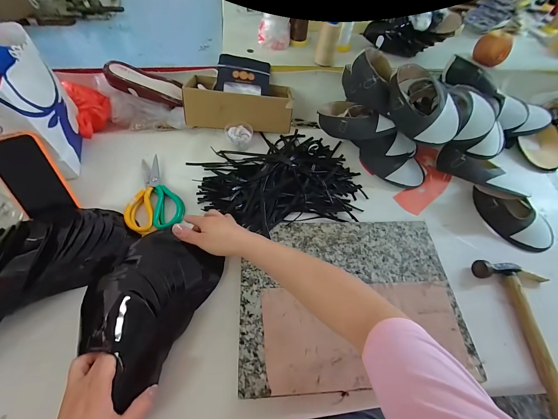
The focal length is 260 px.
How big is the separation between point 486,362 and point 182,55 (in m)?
1.220

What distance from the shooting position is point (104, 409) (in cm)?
29.8

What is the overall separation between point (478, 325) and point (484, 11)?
968 mm

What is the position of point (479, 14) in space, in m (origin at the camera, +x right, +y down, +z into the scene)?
(0.656, -0.637, 0.839)

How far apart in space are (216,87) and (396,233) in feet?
1.850

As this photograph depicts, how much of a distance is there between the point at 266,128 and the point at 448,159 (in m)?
0.433

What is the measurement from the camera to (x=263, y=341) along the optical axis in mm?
402

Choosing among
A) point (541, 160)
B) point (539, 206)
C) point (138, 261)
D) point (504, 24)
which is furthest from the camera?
point (504, 24)

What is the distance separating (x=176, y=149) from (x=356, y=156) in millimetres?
442

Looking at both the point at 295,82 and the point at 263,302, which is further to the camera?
the point at 295,82

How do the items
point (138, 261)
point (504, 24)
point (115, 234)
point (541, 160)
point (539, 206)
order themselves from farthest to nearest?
point (504, 24) → point (541, 160) → point (539, 206) → point (115, 234) → point (138, 261)

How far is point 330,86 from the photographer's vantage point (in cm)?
70.5

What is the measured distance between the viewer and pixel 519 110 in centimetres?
68.9

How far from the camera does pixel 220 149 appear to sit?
0.618m

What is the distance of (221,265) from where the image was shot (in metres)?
0.460

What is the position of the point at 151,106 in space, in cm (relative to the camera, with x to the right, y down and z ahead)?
(-34.0, -27.4, 68.3)

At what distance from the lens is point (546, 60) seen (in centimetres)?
86.3

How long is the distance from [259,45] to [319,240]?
584 mm

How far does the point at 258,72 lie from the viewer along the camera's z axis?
2.225ft

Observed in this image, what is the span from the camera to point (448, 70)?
0.648 meters

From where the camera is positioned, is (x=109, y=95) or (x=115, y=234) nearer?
(x=115, y=234)

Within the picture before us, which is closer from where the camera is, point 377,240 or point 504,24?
point 377,240

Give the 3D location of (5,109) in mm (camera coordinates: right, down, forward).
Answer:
(-436, -159, 410)
